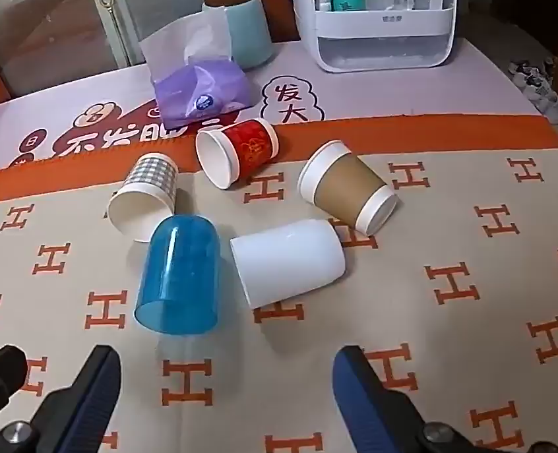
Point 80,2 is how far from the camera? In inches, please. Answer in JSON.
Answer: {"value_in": 25.8}
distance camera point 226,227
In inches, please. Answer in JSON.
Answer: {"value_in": 17.3}
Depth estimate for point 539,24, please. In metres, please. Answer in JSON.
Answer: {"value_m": 2.283}
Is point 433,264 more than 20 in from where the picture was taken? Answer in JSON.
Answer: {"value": false}
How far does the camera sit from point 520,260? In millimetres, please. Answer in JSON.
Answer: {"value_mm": 379}
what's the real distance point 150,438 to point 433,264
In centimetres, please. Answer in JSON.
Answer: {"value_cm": 31.3}
